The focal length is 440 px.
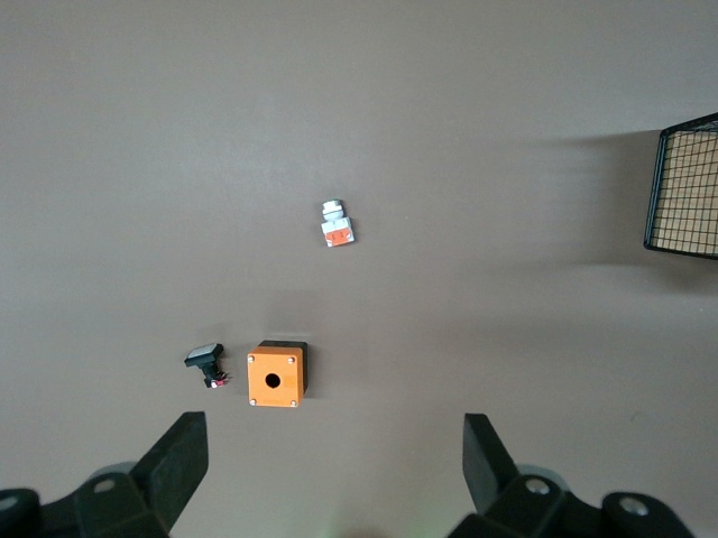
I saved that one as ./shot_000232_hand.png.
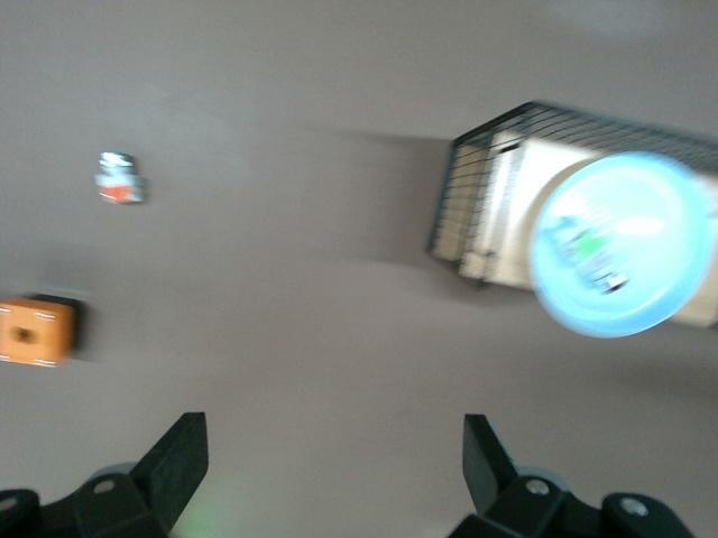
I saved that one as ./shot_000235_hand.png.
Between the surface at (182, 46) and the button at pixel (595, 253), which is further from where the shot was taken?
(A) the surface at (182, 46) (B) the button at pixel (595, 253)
(A)
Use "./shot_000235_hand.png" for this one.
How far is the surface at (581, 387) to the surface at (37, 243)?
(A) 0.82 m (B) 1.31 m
(A)
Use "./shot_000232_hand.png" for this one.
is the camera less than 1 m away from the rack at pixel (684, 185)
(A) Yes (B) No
(A)
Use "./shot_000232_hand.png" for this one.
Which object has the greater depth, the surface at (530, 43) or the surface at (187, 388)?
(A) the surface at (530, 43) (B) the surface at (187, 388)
(B)
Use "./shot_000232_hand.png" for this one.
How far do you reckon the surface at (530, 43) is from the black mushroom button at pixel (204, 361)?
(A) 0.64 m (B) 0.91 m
(A)
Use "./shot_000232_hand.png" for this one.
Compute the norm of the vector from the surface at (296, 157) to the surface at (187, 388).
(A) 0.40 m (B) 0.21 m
(A)
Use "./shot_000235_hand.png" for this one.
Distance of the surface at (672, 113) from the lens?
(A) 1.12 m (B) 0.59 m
(B)
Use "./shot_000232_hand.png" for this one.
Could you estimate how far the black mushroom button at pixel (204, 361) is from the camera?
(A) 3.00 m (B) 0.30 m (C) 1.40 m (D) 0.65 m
(D)
